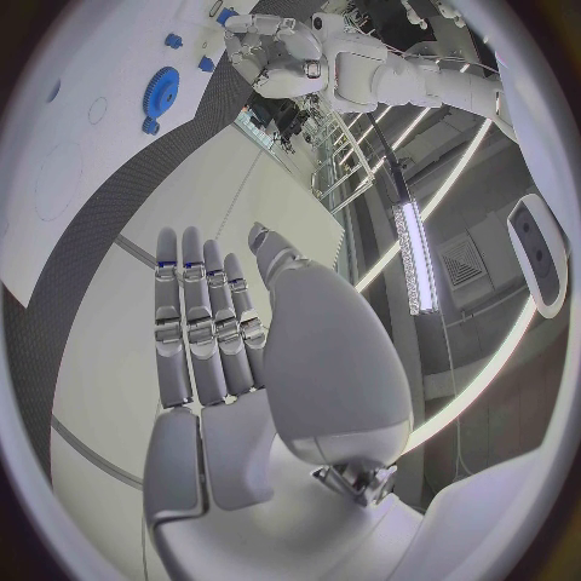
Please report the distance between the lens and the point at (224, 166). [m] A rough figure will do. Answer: About 1.0 metres
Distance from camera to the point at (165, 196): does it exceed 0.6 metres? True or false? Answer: True
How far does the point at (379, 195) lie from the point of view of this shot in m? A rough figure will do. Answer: About 2.6 metres
